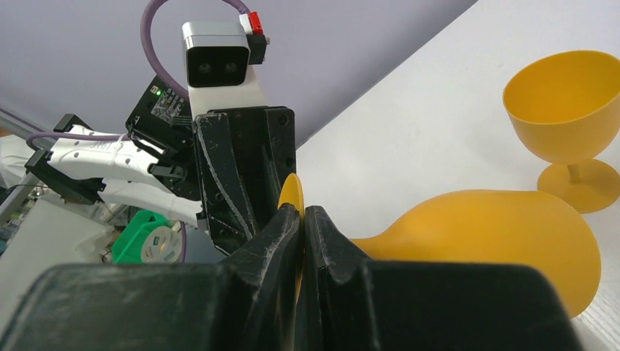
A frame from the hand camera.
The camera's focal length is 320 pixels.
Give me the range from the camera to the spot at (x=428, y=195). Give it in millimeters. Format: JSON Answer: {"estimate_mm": 481}
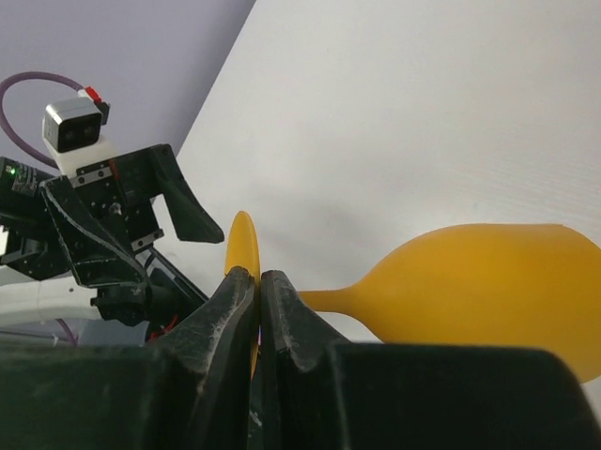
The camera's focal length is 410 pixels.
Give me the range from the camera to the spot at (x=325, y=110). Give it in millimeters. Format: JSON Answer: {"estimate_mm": 639}
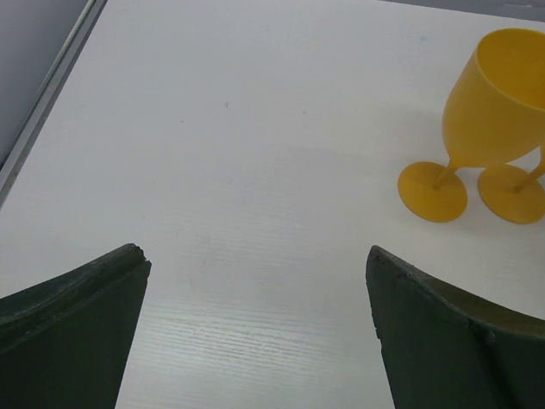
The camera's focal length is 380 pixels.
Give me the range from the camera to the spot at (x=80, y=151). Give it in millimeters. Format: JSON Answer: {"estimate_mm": 394}
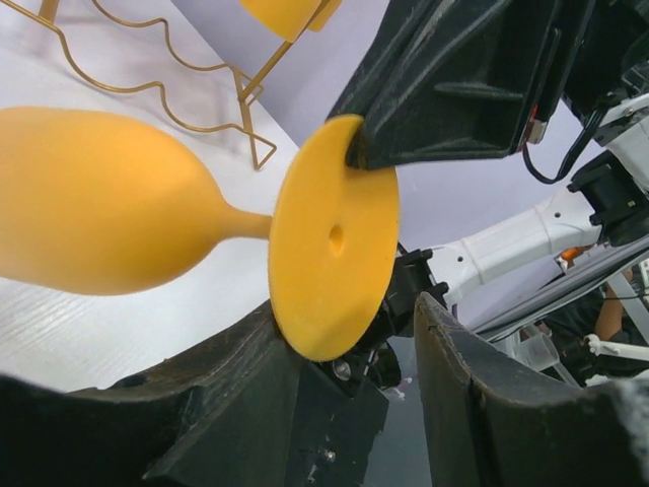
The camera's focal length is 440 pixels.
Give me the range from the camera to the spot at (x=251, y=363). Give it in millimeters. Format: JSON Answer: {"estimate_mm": 91}
